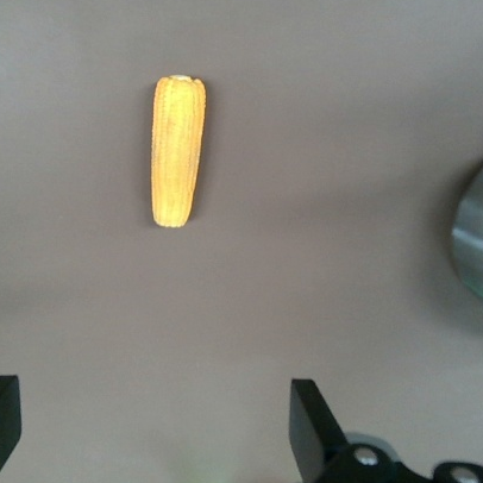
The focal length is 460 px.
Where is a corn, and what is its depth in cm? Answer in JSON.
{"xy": [180, 94], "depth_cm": 44.1}
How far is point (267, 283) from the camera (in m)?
0.559
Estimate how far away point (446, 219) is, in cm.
53.4
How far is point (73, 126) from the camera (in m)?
0.495
